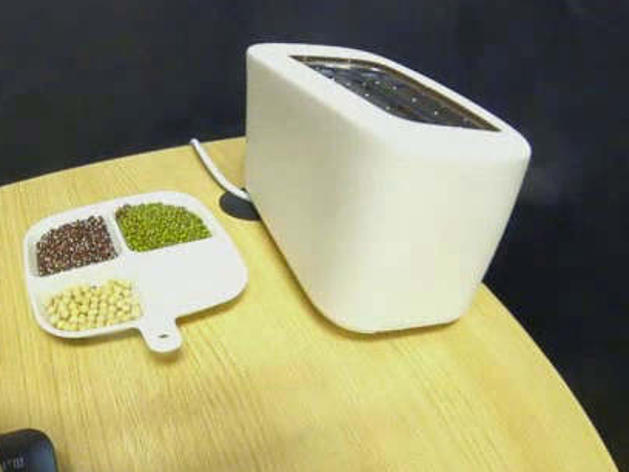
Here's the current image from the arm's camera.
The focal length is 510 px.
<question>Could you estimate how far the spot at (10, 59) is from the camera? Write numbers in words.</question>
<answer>Thirty-five centimetres</answer>
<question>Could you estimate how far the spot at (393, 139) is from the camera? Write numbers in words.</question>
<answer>Twenty-one centimetres</answer>
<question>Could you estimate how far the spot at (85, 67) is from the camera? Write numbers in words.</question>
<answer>Forty centimetres</answer>
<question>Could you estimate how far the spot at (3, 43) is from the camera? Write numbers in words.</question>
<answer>Thirty-four centimetres</answer>
